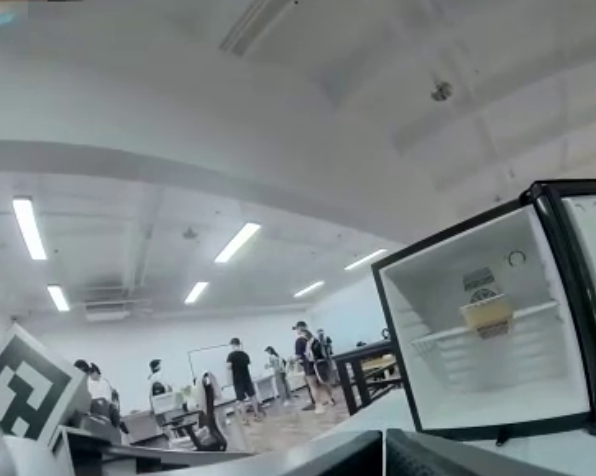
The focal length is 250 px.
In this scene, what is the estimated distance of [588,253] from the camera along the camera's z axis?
21.9 centimetres

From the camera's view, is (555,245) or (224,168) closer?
(555,245)

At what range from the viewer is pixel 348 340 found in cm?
422.7

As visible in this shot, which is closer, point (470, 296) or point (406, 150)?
point (470, 296)

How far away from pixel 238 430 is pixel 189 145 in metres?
2.867

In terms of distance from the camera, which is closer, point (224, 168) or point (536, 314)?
point (536, 314)

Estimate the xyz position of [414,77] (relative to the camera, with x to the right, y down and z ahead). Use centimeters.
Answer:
(103.0, -170.3, 227.3)

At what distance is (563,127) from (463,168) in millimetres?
1651

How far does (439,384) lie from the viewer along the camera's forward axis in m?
0.492

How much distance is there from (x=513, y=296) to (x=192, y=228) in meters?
3.738

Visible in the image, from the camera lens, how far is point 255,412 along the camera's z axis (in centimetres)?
388.1

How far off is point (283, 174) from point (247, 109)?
623mm

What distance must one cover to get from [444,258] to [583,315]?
1.123 feet

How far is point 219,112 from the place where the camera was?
1.844 metres

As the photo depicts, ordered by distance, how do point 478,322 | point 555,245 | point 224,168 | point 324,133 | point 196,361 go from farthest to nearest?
point 196,361 > point 324,133 > point 224,168 > point 478,322 > point 555,245

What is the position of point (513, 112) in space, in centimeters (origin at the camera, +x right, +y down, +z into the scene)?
(244.5, -179.6, 233.2)

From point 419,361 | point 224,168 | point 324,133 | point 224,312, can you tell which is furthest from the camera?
point 224,312

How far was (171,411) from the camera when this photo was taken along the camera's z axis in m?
2.352

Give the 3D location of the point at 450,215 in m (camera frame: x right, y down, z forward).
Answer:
(2.432, -0.484, 3.631)

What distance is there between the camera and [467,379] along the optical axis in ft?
1.599

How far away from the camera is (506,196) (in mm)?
3311

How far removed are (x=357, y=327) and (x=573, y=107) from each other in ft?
16.141

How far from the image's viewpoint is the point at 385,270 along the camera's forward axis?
0.556 m
